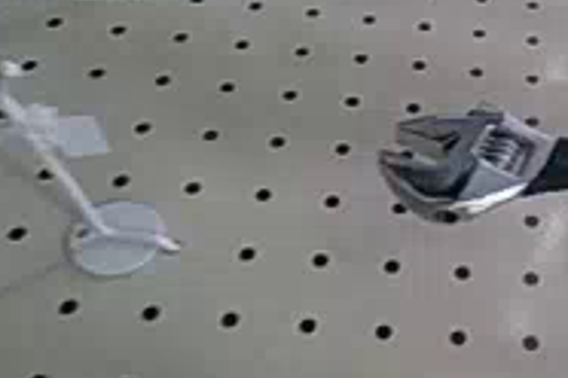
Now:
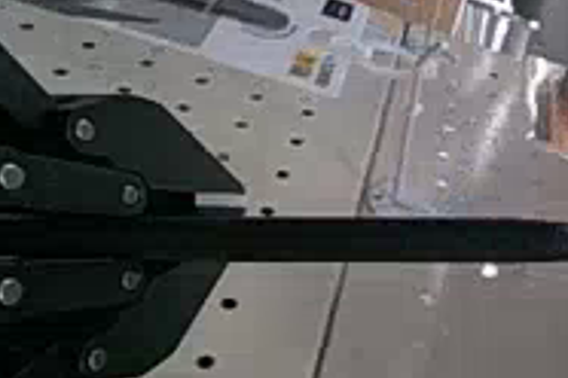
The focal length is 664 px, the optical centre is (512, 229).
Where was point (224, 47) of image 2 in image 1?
out of view
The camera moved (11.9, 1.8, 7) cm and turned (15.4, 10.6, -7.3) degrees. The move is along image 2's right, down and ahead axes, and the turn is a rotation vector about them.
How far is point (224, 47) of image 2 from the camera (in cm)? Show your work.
Same point in image 1: out of view, so can't triangulate
Depth ≈ 24.8 cm
